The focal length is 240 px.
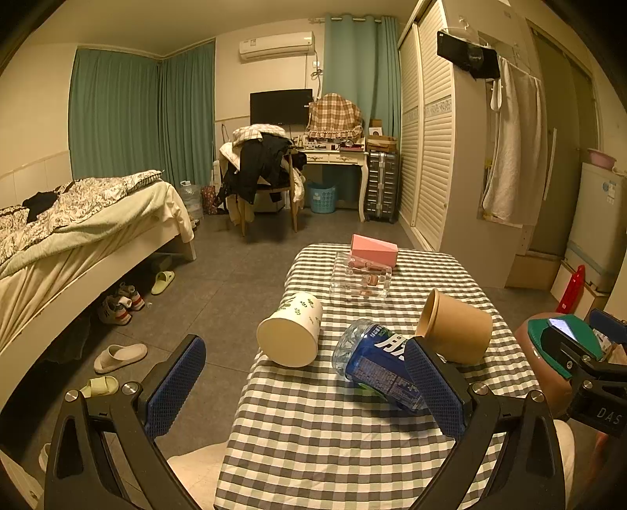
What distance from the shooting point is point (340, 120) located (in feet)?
7.13

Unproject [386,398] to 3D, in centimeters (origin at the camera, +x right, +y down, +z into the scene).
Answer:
(8.0, 12.6, 20.1)

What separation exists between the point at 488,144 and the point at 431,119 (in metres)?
0.64

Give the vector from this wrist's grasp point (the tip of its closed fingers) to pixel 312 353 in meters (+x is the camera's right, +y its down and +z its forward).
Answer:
(0.009, 0.058, 0.124)

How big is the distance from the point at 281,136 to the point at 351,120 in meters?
1.05

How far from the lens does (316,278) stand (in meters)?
0.45

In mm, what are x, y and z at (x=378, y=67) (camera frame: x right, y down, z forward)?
(817, -2214, 1874)

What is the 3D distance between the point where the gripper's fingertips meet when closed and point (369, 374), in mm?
118

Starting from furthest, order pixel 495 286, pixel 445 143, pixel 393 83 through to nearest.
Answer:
pixel 393 83
pixel 495 286
pixel 445 143

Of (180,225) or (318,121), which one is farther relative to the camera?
(318,121)

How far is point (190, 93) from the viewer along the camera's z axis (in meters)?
2.39

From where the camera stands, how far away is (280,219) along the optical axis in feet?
7.85

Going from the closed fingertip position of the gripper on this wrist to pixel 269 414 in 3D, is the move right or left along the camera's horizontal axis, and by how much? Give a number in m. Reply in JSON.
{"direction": "left", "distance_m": 0.035}

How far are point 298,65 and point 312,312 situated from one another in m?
2.93

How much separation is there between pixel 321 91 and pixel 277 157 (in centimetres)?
144.9

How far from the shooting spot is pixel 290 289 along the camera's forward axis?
0.42 metres

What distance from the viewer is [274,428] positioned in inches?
7.86

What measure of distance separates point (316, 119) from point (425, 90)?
1221mm

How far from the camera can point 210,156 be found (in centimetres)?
280.4

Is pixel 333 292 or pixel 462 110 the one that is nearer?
pixel 333 292

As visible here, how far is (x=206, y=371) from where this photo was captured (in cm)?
81.7

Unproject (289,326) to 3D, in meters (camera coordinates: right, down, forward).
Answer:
(-0.016, 0.061, 0.250)

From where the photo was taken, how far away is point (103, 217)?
0.79 m

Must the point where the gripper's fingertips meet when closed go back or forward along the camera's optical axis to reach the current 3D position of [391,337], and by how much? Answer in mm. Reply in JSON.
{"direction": "forward", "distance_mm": 96}

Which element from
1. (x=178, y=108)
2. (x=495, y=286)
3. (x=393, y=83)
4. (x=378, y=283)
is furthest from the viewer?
(x=178, y=108)

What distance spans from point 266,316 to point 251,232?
116.9 centimetres
